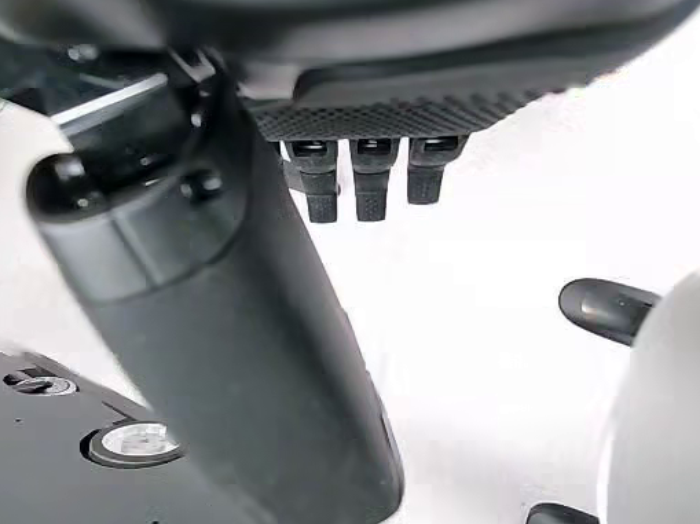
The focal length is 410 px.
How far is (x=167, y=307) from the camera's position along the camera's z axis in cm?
6.1

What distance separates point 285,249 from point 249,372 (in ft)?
0.074

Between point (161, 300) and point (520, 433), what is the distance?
0.572 metres

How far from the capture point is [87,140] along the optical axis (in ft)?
0.182

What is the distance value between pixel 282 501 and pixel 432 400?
0.507 meters

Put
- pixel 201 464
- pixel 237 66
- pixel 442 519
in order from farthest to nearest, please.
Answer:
pixel 442 519 > pixel 201 464 > pixel 237 66

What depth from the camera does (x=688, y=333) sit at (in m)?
0.091

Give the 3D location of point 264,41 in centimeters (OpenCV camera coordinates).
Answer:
(-1.2, -3.0, 5.4)

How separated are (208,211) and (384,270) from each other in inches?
21.30

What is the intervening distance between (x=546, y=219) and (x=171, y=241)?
0.575m

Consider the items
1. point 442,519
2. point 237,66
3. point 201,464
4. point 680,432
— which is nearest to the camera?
point 237,66

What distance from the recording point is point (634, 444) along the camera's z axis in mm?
120

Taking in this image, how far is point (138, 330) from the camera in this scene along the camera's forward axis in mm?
63

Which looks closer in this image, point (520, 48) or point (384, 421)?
point (520, 48)

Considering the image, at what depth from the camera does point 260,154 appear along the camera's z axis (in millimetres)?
67

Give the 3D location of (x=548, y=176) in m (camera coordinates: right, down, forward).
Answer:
(0.260, -0.113, 0.558)

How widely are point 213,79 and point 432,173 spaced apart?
0.327 feet

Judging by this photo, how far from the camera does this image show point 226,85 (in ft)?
0.202

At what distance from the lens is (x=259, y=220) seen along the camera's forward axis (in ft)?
0.215

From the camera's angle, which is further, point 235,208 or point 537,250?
point 537,250

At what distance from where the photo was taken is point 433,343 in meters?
0.570

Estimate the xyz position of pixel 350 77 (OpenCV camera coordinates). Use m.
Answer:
(0.000, -0.028, 0.062)

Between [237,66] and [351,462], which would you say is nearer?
[237,66]
